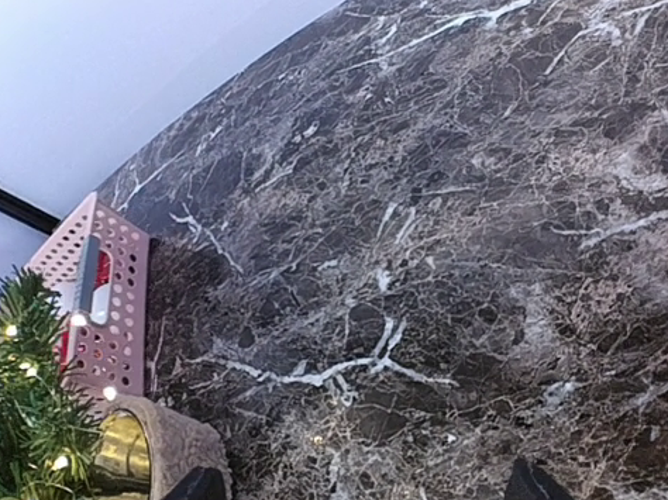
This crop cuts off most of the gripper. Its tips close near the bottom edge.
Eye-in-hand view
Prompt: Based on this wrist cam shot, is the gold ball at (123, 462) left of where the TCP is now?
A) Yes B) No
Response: A

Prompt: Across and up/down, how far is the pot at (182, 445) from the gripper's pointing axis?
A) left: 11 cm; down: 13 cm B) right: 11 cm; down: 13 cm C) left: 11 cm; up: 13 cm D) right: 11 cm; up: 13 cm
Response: A

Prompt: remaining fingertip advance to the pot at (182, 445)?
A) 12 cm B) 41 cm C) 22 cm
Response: A

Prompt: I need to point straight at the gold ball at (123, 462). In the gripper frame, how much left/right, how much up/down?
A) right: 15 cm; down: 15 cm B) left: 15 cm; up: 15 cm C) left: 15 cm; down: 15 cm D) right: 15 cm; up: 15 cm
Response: C

